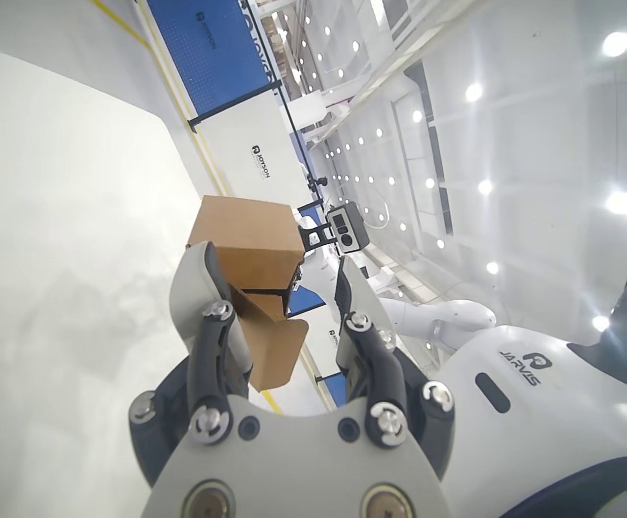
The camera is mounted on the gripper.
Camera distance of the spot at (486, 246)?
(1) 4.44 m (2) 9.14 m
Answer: 1
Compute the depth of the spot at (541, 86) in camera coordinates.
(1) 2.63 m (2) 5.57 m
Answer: 1
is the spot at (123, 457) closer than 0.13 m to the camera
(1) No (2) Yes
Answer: 1
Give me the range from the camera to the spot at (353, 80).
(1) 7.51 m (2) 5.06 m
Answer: 2
